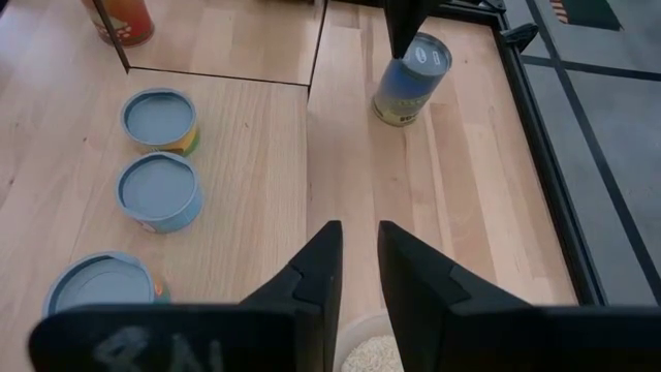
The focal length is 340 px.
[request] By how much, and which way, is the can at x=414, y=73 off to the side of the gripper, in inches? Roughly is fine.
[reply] For the can at x=414, y=73: 3in to the right.
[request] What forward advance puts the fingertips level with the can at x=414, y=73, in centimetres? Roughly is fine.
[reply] Estimated 30cm.
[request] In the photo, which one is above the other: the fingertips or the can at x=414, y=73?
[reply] In the photo, the can at x=414, y=73 is above the fingertips.
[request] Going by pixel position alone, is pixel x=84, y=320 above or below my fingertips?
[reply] In the picture, pixel x=84, y=320 is below the fingertips.
